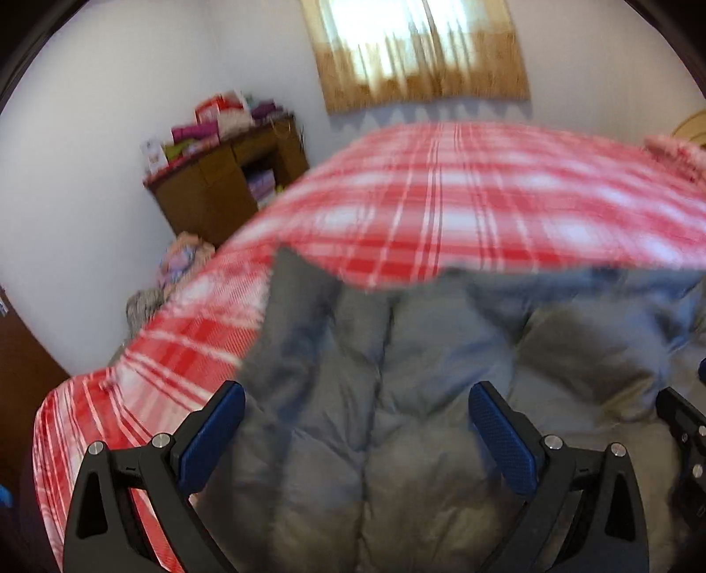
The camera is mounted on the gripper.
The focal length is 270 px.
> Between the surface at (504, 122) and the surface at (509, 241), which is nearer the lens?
The surface at (509, 241).
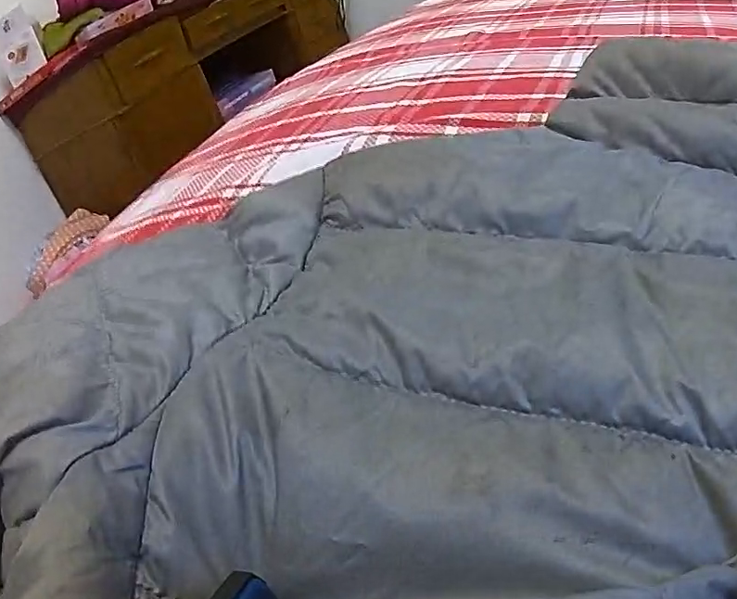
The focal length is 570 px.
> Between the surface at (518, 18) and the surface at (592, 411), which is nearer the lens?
The surface at (592, 411).
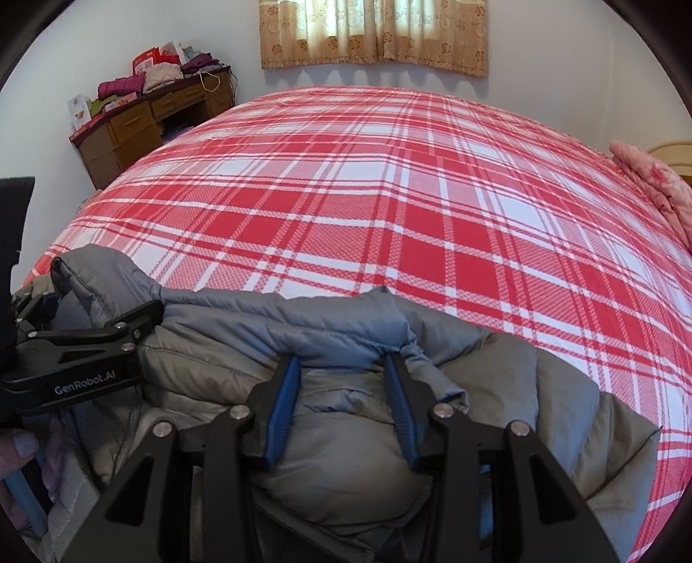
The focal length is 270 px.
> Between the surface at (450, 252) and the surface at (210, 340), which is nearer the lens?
The surface at (210, 340).
